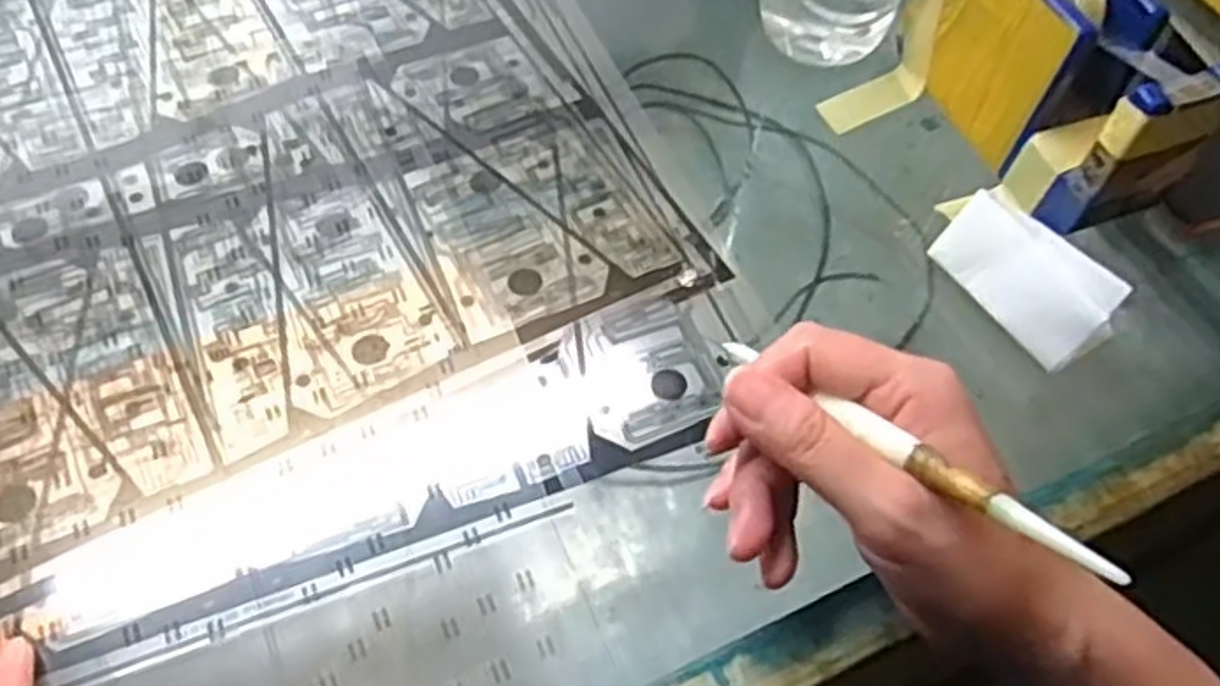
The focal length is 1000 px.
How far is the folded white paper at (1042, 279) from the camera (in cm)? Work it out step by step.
Opposite edges: (948, 221), (1108, 337)
True size ≈ 7.5 cm
Size in the image = √((1108 − 948)² + (337 − 221)²) = 198 px
Depth = focal length × true size / size in the image = 1000 × 7.5 / 198 = 37.9 cm
